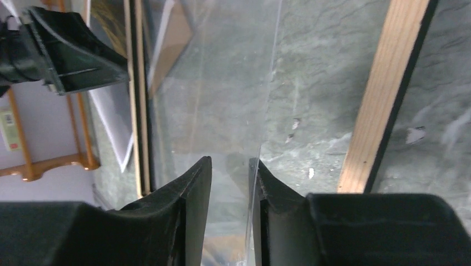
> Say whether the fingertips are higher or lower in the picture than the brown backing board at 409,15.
lower
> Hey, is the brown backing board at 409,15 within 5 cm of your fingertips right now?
no
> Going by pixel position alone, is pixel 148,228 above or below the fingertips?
below
